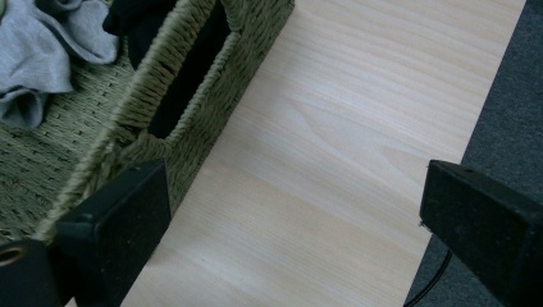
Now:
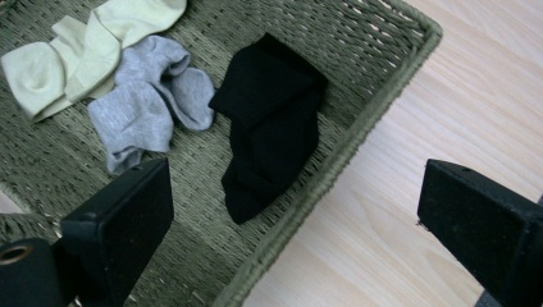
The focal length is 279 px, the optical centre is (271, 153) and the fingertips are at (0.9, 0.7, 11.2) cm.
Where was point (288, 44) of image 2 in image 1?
out of view
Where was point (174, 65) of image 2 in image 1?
[66, 1]
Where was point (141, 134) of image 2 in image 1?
[34, 76]
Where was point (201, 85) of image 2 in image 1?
[101, 17]
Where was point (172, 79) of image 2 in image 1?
[67, 16]
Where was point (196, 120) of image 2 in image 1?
[100, 55]
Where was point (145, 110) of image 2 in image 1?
[38, 51]
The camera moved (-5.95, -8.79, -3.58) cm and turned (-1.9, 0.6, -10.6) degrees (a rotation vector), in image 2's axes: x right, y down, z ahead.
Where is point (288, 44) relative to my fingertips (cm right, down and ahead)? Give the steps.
Match in image 1: out of view, so can't triangulate
Depth ≈ 28.8 cm
Right of the camera = (x - centre x) × depth / focal length = (288 - 271) × 28.8 / 279 = 1.8 cm
Down from the camera = (y - centre y) × depth / focal length = (44 - 153) × 28.8 / 279 = -11.3 cm
From the fingertips = (right, down, depth) - fingertips = (1.8, -11.3, 28.8) - (0.9, 0.7, 11.2) = (0.9, -12.0, 17.6) cm
Would closing now pinch that exact spot? no
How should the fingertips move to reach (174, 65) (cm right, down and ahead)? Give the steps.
Match in image 1: (66, 1)
Lens distortion: small
Corrected for the turn = (66, 1) rotated by (1.9, -0.6, 10.6) degrees = (90, -49)
Parallax in y = -49 - 65 = -114 px
Pixels from centre = -49 - 153 = -202 px
Depth = (focal length × move down - pixels from centre × move ahead) / parallax = (279 × (-8.79) - (-202) × (-3.58)) / (-114) = (-2452.41 - 723.16) / (-114) = -3175.57 / (-114) = 27.9 cm
Right of the camera = (x - centre x) × depth / focal length = (174 - 271) × 27.9 / 279 = -9.7 cm
Down from the camera = (y - centre y) × depth / focal length = (65 - 153) × 27.9 / 279 = -8.8 cm
From the fingertips = (right, down, depth) - fingertips = (-9.7, -8.8, 27.9) - (0.9, 0.7, 11.2) = (-10.6, -9.5, 16.7) cm
Would closing now pinch that exact spot? no
